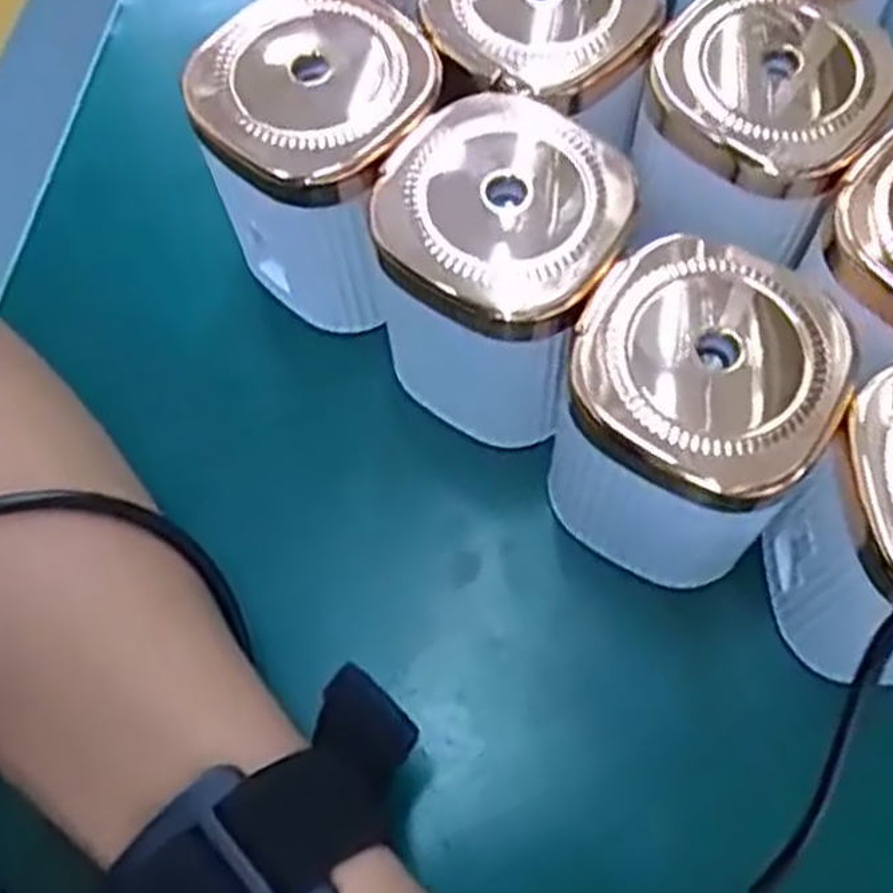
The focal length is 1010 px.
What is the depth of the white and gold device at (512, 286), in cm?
24.8
